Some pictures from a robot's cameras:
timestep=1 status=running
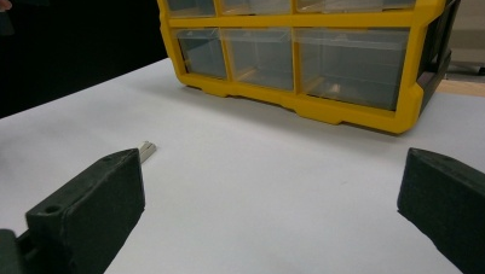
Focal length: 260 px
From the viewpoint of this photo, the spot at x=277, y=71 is 0.346 m away.
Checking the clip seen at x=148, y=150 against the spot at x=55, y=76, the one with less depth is the clip seen at x=148, y=150.
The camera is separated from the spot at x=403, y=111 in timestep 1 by 0.245 m.
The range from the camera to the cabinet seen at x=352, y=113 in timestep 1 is 0.283 m.
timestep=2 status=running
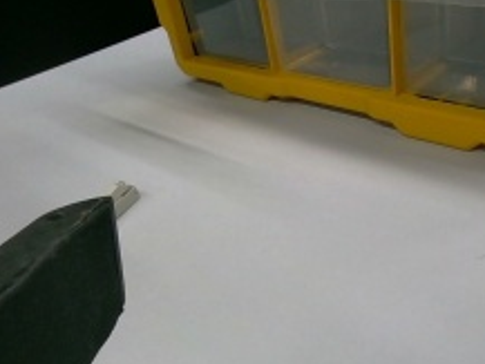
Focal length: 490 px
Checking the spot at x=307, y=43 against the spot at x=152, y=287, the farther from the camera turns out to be the spot at x=307, y=43.
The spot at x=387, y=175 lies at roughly 0.290 m from the camera.
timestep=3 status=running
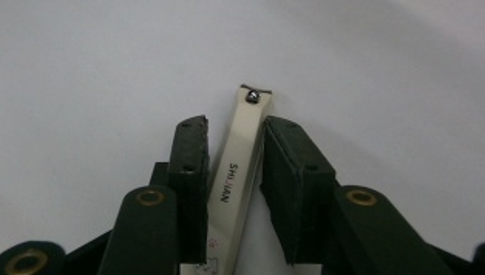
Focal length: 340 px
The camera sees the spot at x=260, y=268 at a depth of 0.106 m.
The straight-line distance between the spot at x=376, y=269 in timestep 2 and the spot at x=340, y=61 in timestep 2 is 0.187 m.
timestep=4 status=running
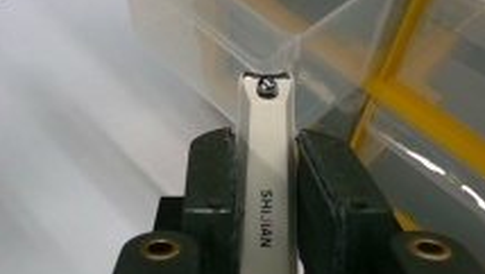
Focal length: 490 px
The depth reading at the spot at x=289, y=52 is 0.177 m.
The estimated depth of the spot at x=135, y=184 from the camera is 0.361 m.
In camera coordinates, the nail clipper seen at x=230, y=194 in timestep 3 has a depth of 0.089 m.
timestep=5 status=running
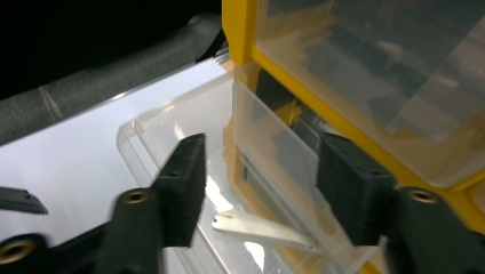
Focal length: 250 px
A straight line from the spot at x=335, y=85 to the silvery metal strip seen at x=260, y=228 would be 0.104 m long.
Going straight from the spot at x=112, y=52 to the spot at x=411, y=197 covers 1.444 m.
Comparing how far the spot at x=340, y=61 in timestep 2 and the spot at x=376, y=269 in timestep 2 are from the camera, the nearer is the spot at x=376, y=269 in timestep 2.
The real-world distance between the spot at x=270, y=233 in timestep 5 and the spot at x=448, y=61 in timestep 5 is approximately 0.132 m.
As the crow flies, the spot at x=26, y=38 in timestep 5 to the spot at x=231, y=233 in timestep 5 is 1.240 m.
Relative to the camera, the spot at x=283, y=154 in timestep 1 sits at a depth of 0.275 m.
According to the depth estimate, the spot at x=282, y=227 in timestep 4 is 0.090 m from the camera.
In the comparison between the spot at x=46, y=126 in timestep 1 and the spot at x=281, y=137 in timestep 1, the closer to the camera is the spot at x=281, y=137 in timestep 1.
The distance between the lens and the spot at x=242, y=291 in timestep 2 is 0.239 m.
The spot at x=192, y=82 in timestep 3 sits 0.123 m from the camera.
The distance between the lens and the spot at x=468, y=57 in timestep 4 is 0.230 m.
